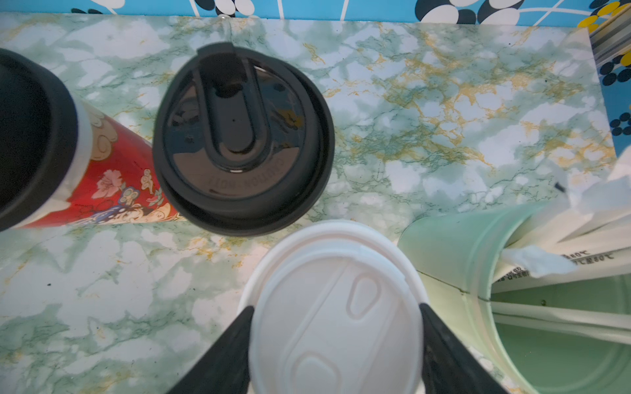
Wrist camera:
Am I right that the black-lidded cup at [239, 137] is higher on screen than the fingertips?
yes
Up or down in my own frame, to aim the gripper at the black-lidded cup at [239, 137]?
up
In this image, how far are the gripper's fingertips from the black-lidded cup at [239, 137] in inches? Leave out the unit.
3.3
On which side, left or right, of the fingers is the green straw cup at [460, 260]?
right
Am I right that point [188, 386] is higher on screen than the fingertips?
no
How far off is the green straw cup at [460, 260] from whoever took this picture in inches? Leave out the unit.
6.0
